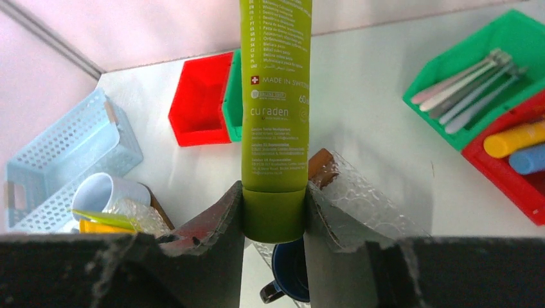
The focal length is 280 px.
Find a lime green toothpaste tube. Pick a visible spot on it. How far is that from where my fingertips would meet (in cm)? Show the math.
Where the fingertips would meet: pixel (273, 187), depth ≈ 14.9 cm
Lime green toothpaste tube: pixel (277, 19), depth ≈ 10.6 cm
Ahead = object depth - fingertip depth = 10.6 - 14.9 = -4.3 cm
Right of the fingertips ≈ 0.2 cm
Down from the fingertips ≈ -7.0 cm
Distance = √(ahead² + right² + down²) = √((-4.3)² + 0.2² + (-7.0)²) = 8.2 cm
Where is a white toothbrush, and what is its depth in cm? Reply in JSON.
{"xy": [464, 102], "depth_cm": 37.8}
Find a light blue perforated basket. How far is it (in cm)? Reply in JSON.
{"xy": [87, 144], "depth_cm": 70.4}
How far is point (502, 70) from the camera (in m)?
0.41
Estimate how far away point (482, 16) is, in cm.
48.1
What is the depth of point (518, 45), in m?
0.40
